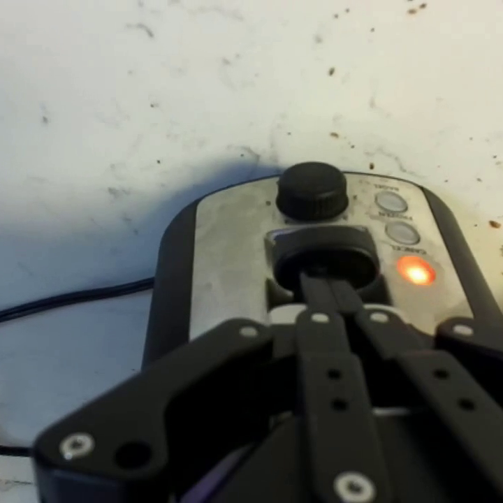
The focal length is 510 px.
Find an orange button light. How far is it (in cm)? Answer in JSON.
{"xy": [416, 270], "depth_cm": 17.8}
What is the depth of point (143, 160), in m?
0.25
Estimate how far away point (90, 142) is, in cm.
24.2
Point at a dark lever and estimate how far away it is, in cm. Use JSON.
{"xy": [325, 243], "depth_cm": 18.5}
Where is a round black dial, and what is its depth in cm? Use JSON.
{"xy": [313, 191], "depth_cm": 19.2}
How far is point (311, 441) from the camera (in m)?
0.08
